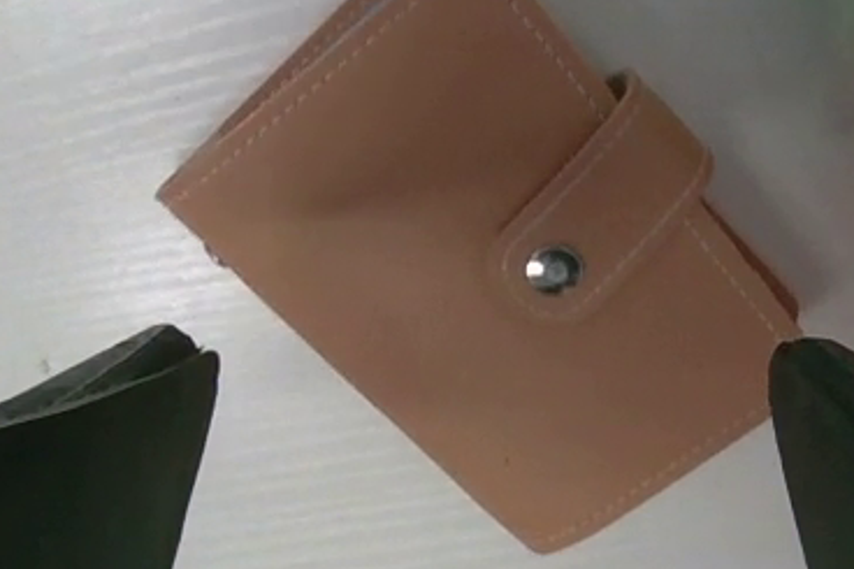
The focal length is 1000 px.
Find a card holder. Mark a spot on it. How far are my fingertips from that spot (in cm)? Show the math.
Where the fingertips would meet: at (488, 340), depth ≈ 14.9 cm
Card holder: at (442, 191), depth ≈ 17.4 cm
Forward = object depth − fingertip depth = 17.4 − 14.9 = 2.5 cm
Right of the fingertips ≈ -0.8 cm
Down from the fingertips ≈ -2.3 cm
Distance = √(forward² + right² + down²) = √(2.5² + (-0.8)² + (-2.3)²) = 3.5 cm
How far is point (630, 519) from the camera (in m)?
0.226
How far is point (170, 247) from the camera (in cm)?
19.8
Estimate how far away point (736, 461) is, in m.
0.220
